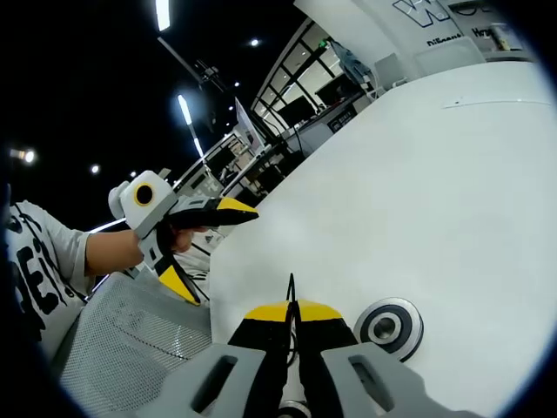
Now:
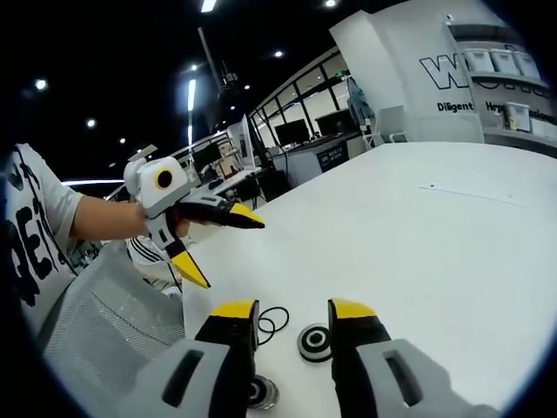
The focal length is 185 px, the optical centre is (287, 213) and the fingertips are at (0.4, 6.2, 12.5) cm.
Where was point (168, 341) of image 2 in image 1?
[191, 354]
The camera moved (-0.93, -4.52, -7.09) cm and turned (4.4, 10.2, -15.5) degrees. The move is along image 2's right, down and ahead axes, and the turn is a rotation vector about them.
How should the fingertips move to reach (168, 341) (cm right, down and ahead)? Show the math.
In image 1: (191, 354)
Lens distortion: significant, but it mostly cancels in the depth
Without the rotation = (191, 354) rotated by (-4.4, -10.2, 15.5) degrees = (90, 358)
Parallax in x = 90 − 168 = -78 px
Pixels from centre = 90 − 287 = -197 px
Depth = (focal length × move right − pixels from centre × move ahead) ÷ parallax = (185 × (-0.93) − (-197) × (-7.09)) ÷ (-78) = (-172.05 − 1396.73) ÷ (-78) = -1568.78 ÷ (-78) = 20.1 cm
Right of the camera ≈ -19.8 cm
Down from the camera ≈ 21.2 cm
From the fingertips = (right, down, depth) − fingertips = (-19.8, 21.2, 20.1) − (0.4, 6.2, 12.5) = (-20.2, 15.0, 7.6) cm
Between the fingers? no
